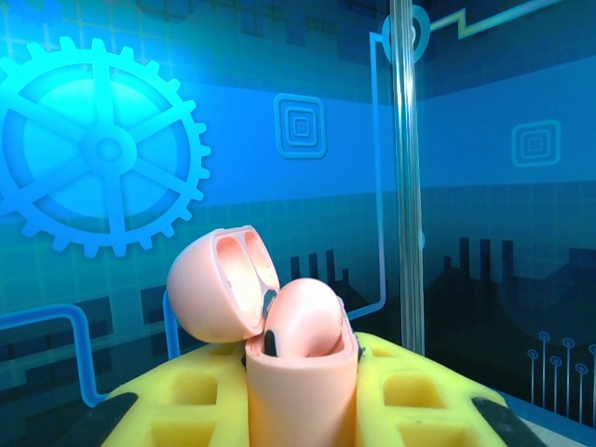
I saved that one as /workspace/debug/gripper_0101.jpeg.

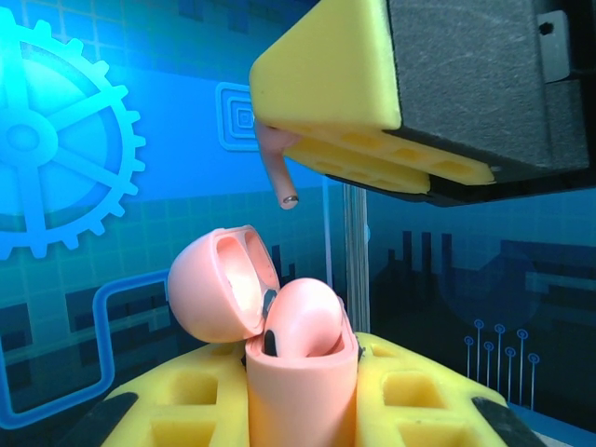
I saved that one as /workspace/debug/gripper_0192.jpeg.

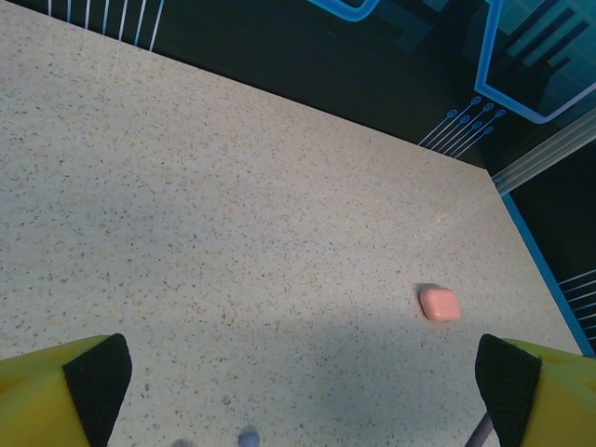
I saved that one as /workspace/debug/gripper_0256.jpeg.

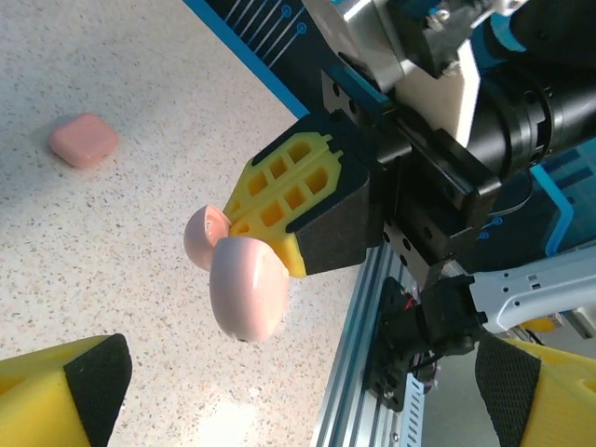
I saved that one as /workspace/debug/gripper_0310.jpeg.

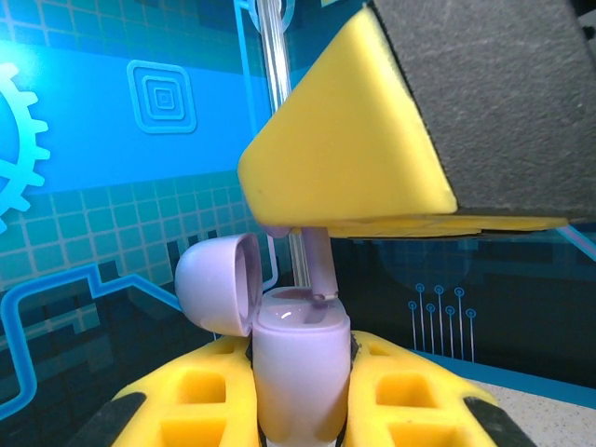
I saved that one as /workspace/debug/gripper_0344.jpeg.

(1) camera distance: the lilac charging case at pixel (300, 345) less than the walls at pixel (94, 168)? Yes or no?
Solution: Yes
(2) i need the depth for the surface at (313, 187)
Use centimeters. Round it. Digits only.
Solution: 6
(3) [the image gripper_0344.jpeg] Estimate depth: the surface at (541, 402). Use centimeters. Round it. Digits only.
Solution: 53
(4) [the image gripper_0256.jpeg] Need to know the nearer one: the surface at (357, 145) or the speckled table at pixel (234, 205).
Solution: speckled table at pixel (234, 205)
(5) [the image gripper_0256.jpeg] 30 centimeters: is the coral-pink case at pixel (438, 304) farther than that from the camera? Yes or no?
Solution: Yes
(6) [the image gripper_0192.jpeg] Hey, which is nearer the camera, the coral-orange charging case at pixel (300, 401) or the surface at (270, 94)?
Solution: coral-orange charging case at pixel (300, 401)
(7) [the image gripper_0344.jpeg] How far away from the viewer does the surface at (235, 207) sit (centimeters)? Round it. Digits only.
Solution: 73
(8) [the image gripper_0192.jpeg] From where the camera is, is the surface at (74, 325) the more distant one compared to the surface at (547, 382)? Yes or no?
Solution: No
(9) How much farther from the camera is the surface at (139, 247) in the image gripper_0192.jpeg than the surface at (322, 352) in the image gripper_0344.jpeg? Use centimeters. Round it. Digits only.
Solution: 47
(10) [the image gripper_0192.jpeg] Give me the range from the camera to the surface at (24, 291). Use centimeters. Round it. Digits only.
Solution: 44
